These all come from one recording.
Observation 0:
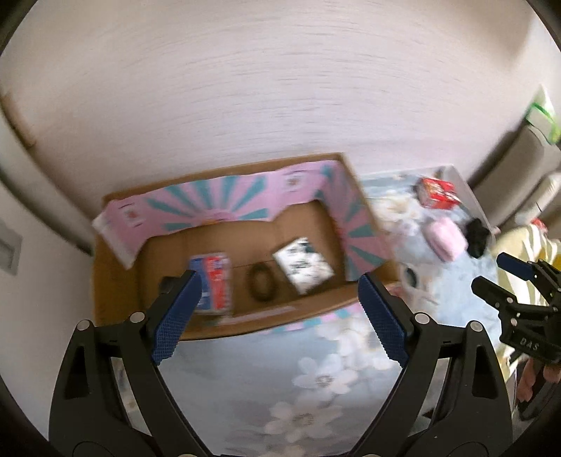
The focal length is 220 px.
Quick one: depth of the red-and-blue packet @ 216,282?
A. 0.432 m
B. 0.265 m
B
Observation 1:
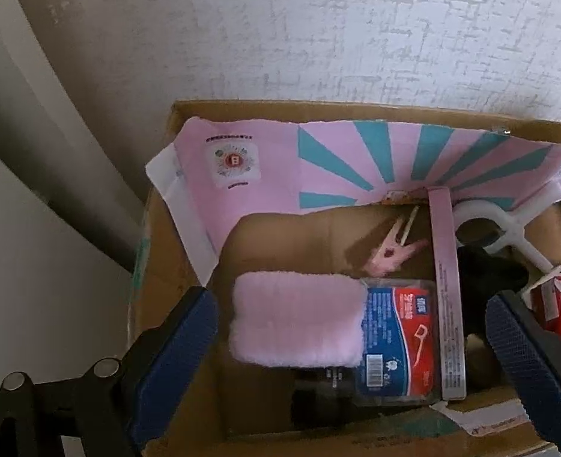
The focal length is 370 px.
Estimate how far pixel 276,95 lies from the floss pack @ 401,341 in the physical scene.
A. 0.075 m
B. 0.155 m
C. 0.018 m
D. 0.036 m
B
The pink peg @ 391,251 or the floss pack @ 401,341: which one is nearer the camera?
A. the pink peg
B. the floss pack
B
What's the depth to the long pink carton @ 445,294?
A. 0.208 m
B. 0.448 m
A
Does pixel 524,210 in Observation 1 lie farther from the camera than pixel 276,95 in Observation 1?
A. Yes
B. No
A
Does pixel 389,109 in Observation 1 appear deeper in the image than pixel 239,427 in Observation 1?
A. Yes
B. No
B
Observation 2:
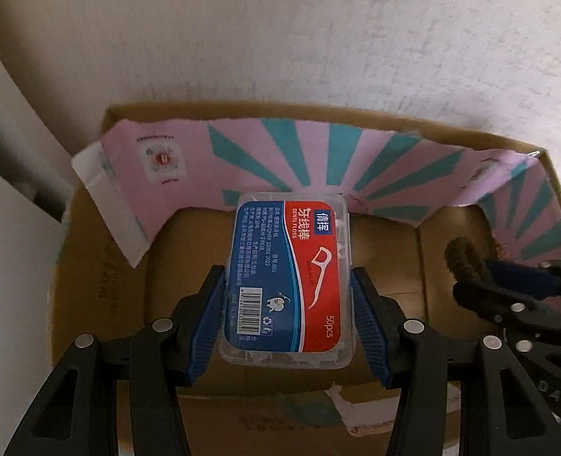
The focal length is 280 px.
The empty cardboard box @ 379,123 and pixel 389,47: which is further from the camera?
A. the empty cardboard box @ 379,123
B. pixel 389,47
A
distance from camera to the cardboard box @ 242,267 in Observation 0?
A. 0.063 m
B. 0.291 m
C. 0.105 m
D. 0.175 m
B
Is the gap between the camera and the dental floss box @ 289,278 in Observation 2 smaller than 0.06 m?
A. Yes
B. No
B
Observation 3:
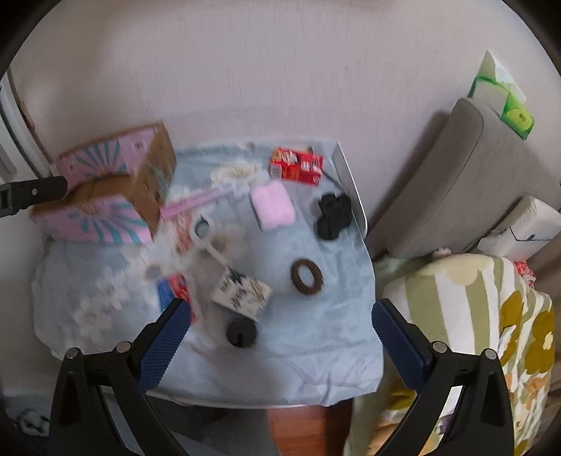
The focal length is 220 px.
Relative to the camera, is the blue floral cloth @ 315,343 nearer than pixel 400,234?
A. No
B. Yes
B
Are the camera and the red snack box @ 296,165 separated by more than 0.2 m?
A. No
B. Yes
B
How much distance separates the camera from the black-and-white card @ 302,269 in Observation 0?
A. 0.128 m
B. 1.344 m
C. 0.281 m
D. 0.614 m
C
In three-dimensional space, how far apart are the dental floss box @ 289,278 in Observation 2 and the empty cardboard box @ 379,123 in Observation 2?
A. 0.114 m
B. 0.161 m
A
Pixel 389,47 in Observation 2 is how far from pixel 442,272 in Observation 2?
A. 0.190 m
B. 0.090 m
A
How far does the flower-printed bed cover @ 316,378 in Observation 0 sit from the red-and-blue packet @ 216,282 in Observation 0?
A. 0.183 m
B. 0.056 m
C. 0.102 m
A
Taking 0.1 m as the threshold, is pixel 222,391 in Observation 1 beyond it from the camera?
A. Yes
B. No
A
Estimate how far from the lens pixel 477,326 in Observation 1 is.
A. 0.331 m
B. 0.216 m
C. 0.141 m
B
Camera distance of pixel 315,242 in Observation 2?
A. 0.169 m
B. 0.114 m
B
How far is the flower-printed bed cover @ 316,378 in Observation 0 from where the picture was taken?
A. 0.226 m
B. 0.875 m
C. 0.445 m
A
